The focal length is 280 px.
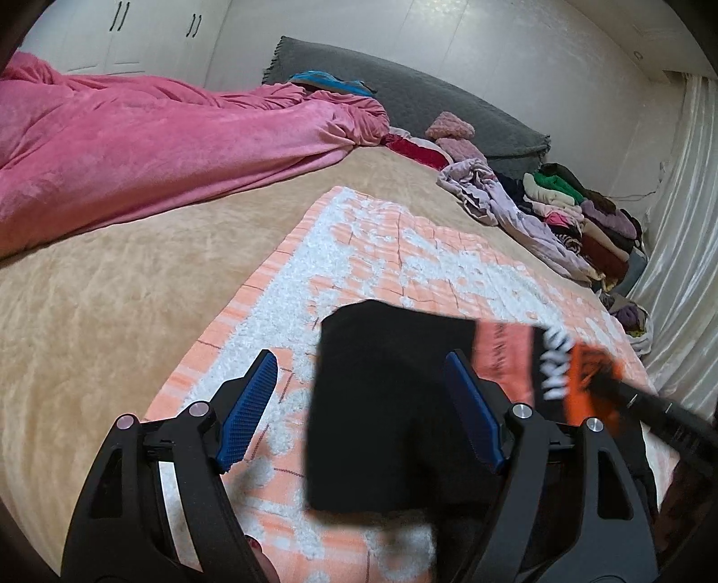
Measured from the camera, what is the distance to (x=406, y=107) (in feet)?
5.096

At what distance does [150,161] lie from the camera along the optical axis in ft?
0.871

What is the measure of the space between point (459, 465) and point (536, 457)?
9.5 centimetres

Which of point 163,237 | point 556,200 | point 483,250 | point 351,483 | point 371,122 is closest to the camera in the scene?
point 351,483

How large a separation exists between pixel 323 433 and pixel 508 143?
2.124 m

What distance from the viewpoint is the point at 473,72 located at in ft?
4.840

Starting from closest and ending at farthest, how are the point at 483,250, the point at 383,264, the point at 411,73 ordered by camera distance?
the point at 383,264 → the point at 483,250 → the point at 411,73

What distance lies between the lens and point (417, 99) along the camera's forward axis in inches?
60.21

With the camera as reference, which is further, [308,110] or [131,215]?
[308,110]

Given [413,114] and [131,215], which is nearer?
[131,215]

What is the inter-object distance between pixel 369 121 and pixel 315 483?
1411 millimetres

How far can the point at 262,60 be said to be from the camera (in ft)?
5.140

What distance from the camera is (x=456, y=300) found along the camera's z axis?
35.0 centimetres

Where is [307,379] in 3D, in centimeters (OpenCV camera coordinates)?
(-3.7, 6.5, 19.4)

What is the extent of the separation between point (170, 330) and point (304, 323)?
11.5 cm

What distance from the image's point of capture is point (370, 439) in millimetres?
145

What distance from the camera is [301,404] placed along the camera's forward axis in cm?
17.7

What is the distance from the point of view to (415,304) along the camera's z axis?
1.033ft

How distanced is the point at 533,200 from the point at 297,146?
167.5 cm

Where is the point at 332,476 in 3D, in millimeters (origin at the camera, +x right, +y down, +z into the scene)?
(-15, 105, 131)

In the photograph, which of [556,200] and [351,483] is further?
[556,200]

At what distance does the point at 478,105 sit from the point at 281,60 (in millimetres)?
1476

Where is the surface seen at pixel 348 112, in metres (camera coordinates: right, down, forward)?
(-0.043, -0.764, 1.010)
